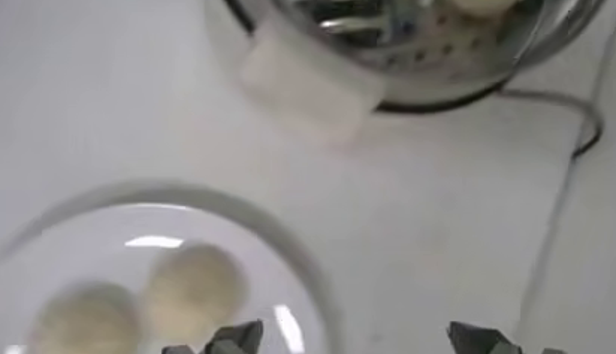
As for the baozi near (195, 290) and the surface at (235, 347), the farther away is the baozi near (195, 290).
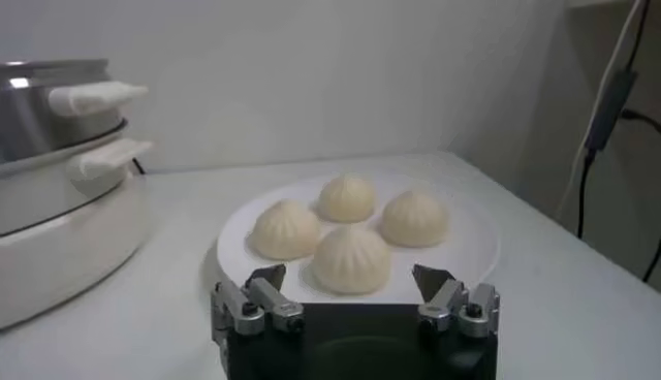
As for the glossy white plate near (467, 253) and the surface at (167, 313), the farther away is the glossy white plate near (467, 253).
